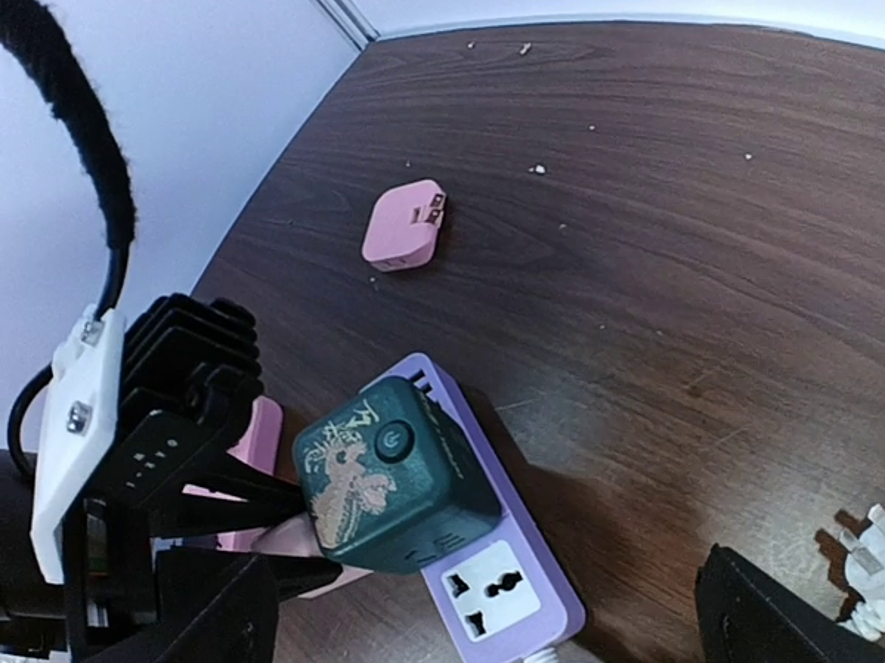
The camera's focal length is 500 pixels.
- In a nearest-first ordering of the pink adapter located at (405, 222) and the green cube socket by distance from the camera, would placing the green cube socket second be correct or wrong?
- Wrong
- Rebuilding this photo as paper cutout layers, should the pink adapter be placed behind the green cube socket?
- Yes
